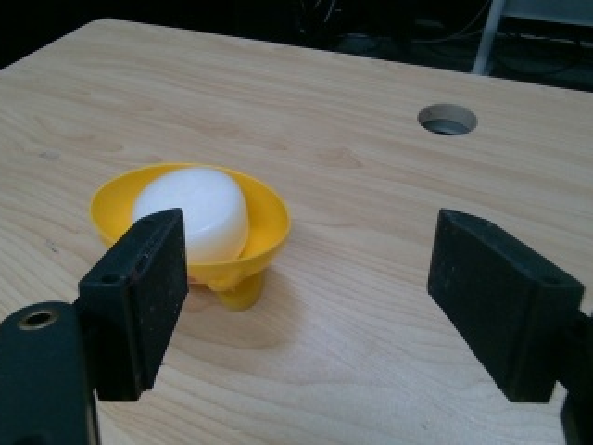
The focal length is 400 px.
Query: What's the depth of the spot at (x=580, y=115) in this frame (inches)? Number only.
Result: 13.9
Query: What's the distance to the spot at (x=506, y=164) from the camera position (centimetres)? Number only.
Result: 31.9
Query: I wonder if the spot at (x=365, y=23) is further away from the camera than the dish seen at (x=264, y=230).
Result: yes
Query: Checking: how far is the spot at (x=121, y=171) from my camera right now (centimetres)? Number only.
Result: 34.6
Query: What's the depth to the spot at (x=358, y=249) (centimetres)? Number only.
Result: 27.1
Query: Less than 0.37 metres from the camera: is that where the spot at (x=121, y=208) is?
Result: yes
